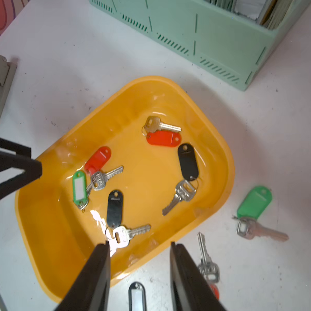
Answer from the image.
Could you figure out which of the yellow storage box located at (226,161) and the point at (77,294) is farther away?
the yellow storage box located at (226,161)

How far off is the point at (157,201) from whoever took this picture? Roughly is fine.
~9 in

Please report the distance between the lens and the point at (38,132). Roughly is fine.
~12 in

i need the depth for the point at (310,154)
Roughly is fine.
~9 in

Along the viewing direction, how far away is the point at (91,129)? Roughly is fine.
~9 in

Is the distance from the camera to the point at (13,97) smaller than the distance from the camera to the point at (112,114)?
no

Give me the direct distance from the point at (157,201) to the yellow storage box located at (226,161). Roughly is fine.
~4 in

